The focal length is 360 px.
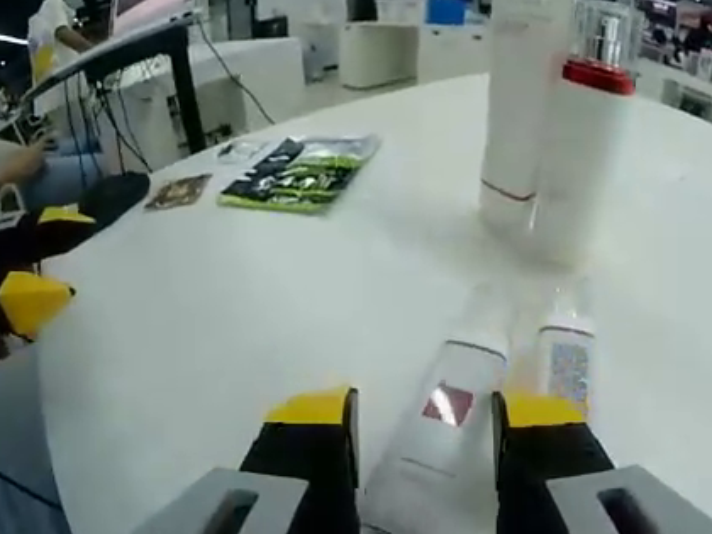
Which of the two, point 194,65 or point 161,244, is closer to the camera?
point 161,244

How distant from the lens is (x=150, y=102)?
4.402 ft

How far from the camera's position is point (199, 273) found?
24.1 centimetres

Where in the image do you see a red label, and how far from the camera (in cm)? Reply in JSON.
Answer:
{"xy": [445, 406], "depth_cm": 13.3}

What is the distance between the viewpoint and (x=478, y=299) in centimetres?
20.0

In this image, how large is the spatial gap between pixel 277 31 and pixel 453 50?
102.83 inches

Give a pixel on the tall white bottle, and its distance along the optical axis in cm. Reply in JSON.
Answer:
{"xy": [521, 90], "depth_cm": 17.3}

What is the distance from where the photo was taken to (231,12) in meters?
4.071

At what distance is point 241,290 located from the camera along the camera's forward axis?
0.737 ft

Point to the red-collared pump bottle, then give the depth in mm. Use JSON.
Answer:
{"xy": [585, 150], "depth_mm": 151}

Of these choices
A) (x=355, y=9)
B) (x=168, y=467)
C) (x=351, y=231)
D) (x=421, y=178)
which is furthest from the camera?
(x=355, y=9)

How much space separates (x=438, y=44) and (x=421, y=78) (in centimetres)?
35.4

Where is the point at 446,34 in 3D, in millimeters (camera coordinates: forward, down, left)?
(2233, -1750, -616)

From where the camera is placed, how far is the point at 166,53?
549mm

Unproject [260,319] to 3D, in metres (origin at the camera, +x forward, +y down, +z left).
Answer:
(0.206, 0.031, 0.057)

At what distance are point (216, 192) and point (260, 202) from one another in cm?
6.5

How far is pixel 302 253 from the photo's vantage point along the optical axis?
0.248m

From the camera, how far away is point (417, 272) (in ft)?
0.732

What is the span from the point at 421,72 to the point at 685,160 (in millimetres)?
2695

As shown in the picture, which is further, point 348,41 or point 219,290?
point 348,41
